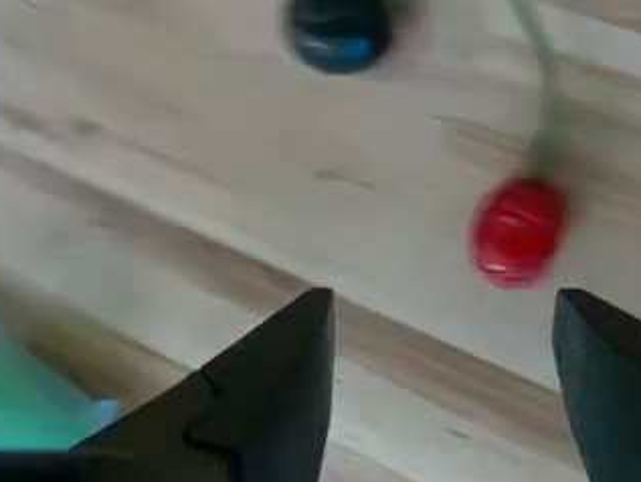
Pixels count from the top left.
Question: Is the small red cherry-like berry near (520, 229) further away from the camera than the surface at (286, 235)?
Answer: No.

Question: depth of the surface at (585, 314)
Answer: Around 3.6 in.

Question: depth check: the surface at (174, 17) beyond the surface at (356, 47)?
Answer: Yes.

Question: Depth estimate for the surface at (253, 258), please.
Answer: Around 7.5 in.

Question: Measure the small red cherry-like berry near (520, 229) to the surface at (253, 258), straight line.
Answer: Around 3.2 in.

Question: Distance of the surface at (447, 239) from the lens?
Answer: Around 6.5 in.

Question: Quick one: depth of the surface at (439, 288)?
Answer: Around 6.6 in.

Question: Tell me the distance between the surface at (356, 47) and the surface at (585, 314).
Answer: Around 3.3 in.

